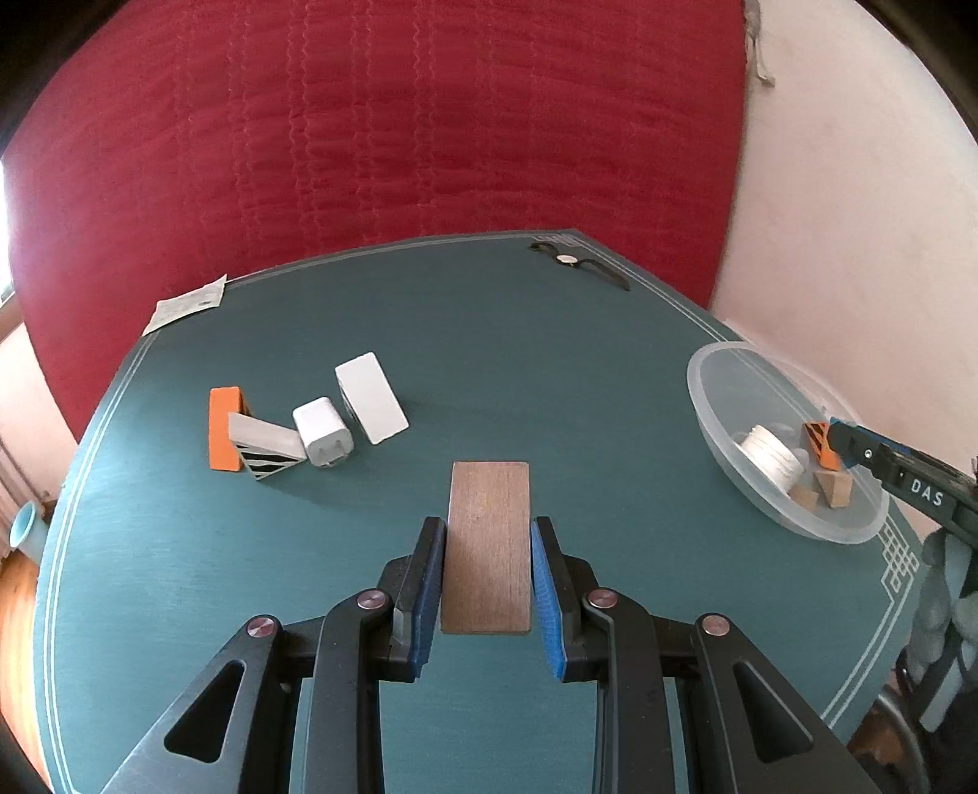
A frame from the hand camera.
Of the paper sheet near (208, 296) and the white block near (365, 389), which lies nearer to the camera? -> The white block
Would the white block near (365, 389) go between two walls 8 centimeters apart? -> Yes
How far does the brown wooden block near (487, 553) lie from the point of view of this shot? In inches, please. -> 4.4 inches
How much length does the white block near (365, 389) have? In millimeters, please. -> 59 millimeters
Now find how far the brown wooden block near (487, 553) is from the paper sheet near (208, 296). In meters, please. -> 0.578 meters
